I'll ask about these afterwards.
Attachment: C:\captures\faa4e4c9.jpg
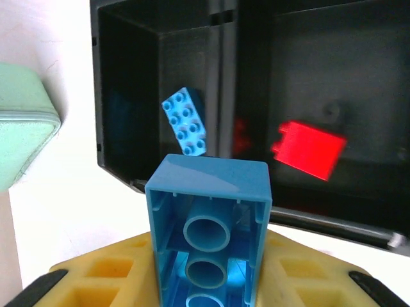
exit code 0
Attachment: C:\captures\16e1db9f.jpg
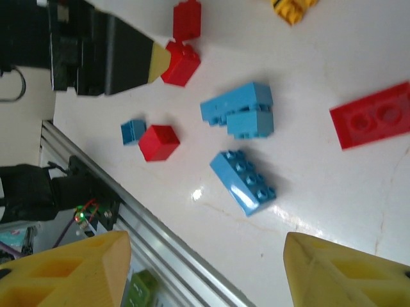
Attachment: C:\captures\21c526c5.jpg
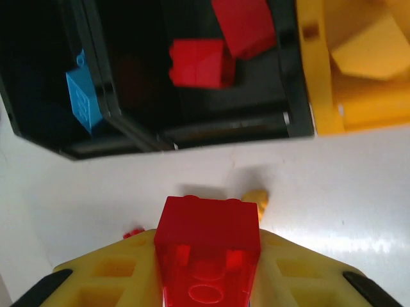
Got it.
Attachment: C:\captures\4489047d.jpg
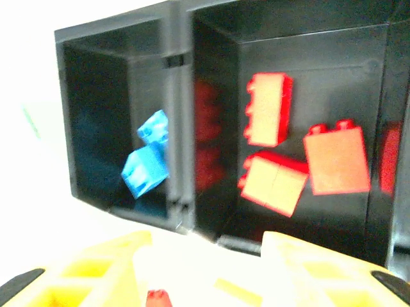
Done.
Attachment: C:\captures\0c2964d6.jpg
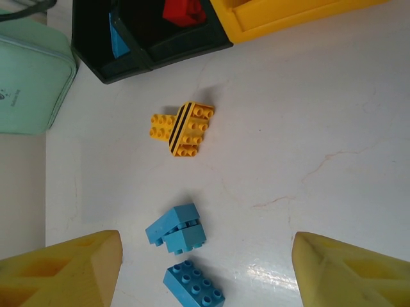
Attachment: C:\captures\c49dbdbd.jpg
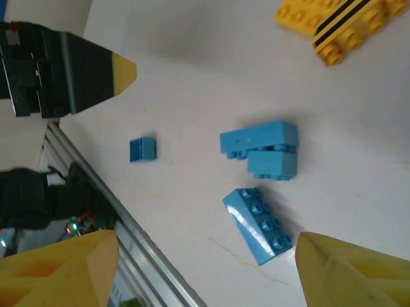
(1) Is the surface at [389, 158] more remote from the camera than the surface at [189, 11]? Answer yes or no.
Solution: No
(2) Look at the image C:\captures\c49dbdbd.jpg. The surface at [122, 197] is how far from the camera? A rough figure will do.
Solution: 0.40 m
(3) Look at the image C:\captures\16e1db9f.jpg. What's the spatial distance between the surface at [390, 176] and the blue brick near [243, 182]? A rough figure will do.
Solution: 0.11 m
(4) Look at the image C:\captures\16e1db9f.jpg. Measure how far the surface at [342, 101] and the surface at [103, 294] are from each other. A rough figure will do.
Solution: 0.20 m
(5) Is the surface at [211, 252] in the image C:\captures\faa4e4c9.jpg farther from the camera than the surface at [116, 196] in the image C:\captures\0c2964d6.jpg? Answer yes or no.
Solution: No
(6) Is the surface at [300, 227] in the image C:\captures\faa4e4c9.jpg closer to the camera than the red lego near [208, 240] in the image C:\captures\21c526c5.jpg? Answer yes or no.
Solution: No
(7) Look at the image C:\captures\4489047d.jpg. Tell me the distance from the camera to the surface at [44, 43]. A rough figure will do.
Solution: 0.33 m
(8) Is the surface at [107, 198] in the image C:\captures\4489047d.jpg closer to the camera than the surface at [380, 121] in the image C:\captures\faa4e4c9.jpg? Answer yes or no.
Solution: No
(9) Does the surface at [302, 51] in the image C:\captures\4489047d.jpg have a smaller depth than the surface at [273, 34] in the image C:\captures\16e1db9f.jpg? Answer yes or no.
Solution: Yes
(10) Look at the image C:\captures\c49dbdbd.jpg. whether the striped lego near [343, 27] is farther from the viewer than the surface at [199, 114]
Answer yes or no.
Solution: No
